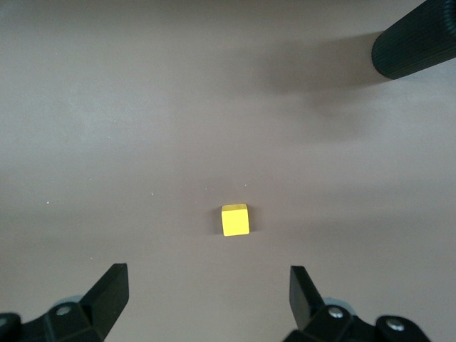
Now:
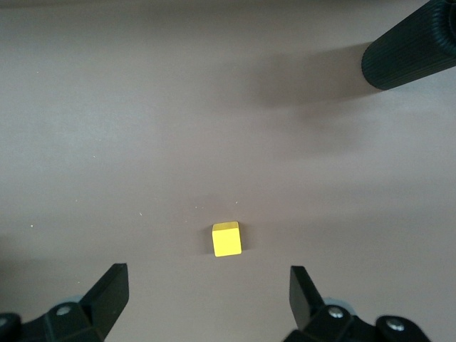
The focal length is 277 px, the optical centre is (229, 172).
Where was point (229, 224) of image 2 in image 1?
[238, 206]
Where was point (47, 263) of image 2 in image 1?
[61, 239]
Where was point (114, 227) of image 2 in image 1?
[126, 206]
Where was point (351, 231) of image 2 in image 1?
[355, 216]
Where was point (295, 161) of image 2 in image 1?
[303, 146]
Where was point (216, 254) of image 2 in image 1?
[225, 234]
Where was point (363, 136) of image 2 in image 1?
[371, 124]
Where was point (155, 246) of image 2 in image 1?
[166, 225]
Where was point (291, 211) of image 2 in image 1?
[297, 195]
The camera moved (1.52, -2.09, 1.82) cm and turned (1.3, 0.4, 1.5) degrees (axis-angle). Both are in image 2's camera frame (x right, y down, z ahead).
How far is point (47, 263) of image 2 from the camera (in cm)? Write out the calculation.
Match in image 1: (61, 239)
Lens distortion: small
With the camera's turn undone = (61, 239) rotated by (-1.3, -0.4, -1.5) degrees = (59, 250)
Parallax in y = 250 - 263 = -13 px
Pixels from centre = 250 - 172 = 78 px
Depth = (focal length * move down - pixels from centre * move ahead) / parallax = (277 * (-2.09) - 78 * 1.82) / (-13) = (-578.93 - 141.96) / (-13) = -720.89 / (-13) = 55.5 cm
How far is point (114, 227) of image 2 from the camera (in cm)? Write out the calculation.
Match in image 1: (126, 206)
Lens distortion: small
With the camera's turn undone = (126, 206) rotated by (-1.3, -0.4, -1.5) degrees = (124, 215)
Parallax in y = 215 - 227 = -12 px
Pixels from centre = 215 - 172 = 43 px
Depth = (focal length * move down - pixels from centre * move ahead) / parallax = (277 * (-2.09) - 43 * 1.82) / (-12) = (-578.93 - 78.26) / (-12) = -657.19 / (-12) = 54.8 cm
